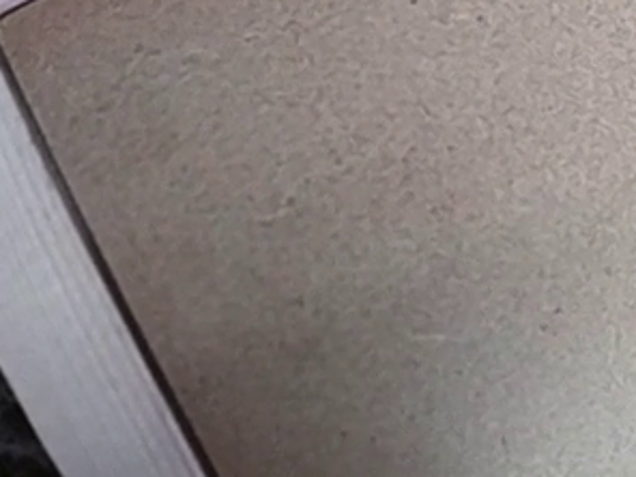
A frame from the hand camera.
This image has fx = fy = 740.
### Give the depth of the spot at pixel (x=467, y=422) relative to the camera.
4.0 in

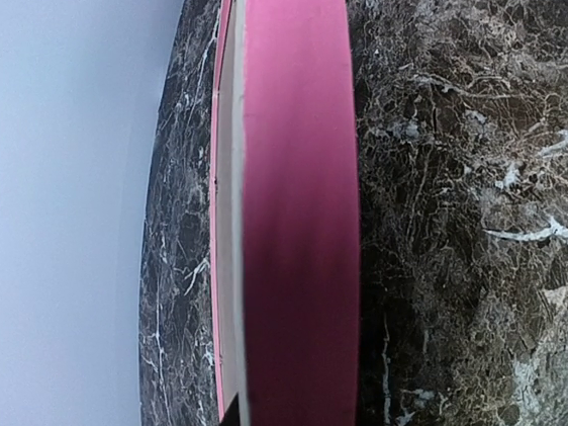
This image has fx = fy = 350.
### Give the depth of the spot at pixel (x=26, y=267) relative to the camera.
18.0 in

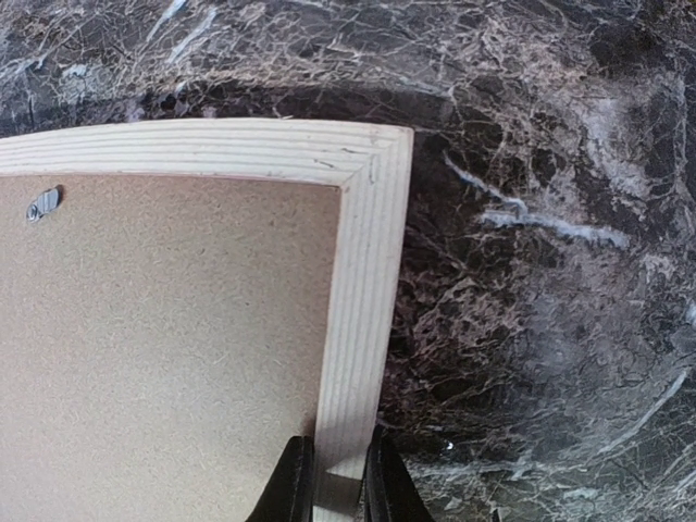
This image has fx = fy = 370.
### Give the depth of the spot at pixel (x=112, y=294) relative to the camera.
4.3 in

